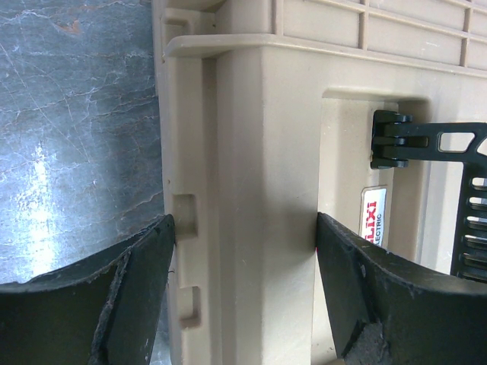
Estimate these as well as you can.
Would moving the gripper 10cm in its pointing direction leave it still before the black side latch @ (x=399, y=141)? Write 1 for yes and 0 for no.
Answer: 0
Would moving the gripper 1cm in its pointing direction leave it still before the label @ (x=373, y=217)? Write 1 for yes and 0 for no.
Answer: 1
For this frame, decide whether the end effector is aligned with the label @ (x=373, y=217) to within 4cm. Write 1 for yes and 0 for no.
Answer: 0
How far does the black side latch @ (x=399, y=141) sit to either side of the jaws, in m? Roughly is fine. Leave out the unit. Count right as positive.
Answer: 0.09
